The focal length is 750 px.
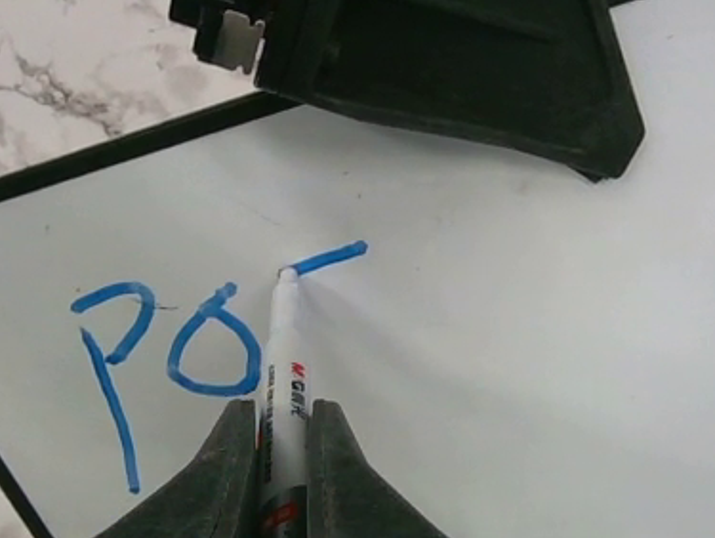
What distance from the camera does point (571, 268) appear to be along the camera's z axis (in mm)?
184

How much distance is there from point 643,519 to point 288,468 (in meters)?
0.153

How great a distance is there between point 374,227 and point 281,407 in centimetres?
6.1

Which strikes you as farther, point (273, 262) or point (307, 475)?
point (273, 262)

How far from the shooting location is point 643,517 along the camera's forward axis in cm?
21.9

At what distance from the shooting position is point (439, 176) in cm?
17.4

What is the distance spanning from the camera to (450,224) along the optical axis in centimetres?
17.9

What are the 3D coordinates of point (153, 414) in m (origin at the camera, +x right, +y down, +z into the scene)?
(-0.057, 0.040, 0.203)

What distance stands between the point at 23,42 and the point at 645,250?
435 millimetres

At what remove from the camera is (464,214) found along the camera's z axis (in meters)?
0.178

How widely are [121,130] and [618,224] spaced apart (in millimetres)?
342

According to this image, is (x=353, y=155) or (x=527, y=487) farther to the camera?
(x=527, y=487)

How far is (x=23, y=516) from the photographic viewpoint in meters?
0.220

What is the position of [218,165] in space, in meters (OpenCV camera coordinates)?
(-0.032, -0.023, 0.171)

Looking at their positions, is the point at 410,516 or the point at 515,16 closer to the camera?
the point at 410,516

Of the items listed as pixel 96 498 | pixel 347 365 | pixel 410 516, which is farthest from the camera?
pixel 96 498

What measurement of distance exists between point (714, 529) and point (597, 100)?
13.8 cm

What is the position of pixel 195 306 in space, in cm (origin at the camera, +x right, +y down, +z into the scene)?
(-4.1, 0.9, 18.7)

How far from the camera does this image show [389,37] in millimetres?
144

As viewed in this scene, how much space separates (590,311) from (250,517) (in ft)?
0.405

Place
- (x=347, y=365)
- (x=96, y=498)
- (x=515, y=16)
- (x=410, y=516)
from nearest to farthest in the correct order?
(x=410, y=516) < (x=515, y=16) < (x=347, y=365) < (x=96, y=498)

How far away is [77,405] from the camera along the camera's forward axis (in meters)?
0.201

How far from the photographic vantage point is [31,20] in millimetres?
486
